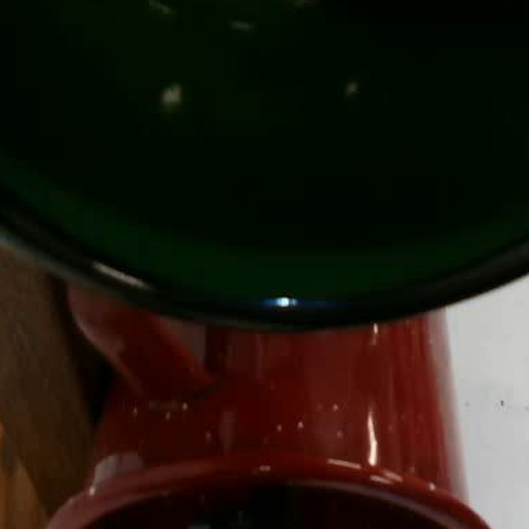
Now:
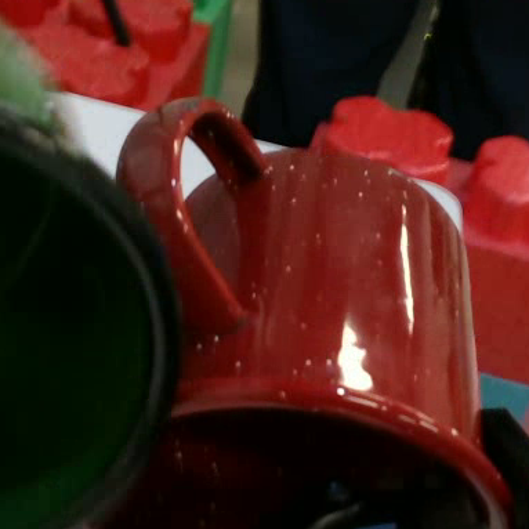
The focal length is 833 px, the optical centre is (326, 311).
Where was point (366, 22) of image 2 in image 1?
out of view
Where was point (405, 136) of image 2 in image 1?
out of view
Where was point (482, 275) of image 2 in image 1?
out of view
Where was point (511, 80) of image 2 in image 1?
out of view
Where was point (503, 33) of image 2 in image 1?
out of view
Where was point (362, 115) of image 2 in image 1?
out of view
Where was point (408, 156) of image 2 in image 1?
out of view
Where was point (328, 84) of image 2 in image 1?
out of view
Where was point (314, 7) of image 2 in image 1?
out of view
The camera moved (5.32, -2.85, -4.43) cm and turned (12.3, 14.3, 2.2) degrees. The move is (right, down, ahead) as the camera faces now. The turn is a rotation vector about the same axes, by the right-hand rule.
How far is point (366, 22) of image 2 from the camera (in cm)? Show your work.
Match in image 1: out of view, so can't triangulate
Estimated depth: about 92.4 cm
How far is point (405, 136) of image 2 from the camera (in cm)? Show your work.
Match in image 1: out of view, so can't triangulate
Estimated depth: about 86.6 cm
